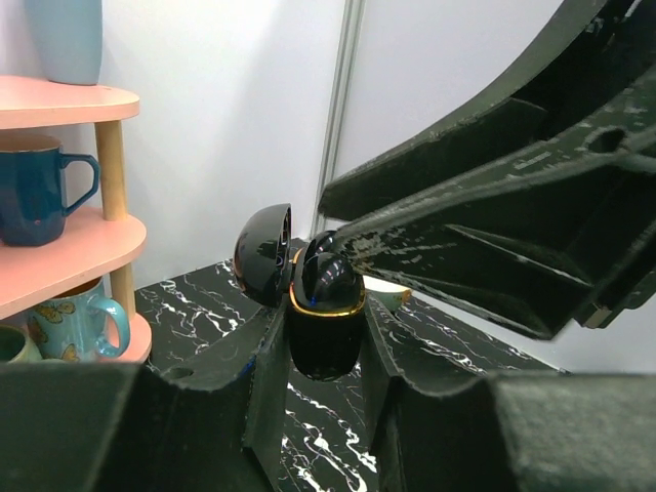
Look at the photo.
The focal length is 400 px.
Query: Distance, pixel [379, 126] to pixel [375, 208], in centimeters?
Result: About 79.3 cm
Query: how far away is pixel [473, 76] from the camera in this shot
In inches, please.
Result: About 29.3 in
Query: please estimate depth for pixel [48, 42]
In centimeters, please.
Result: About 43.6 cm
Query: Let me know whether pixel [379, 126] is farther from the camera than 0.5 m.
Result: Yes
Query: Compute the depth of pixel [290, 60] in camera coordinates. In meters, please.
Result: About 0.792 m
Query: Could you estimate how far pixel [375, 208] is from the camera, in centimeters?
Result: About 14.8 cm
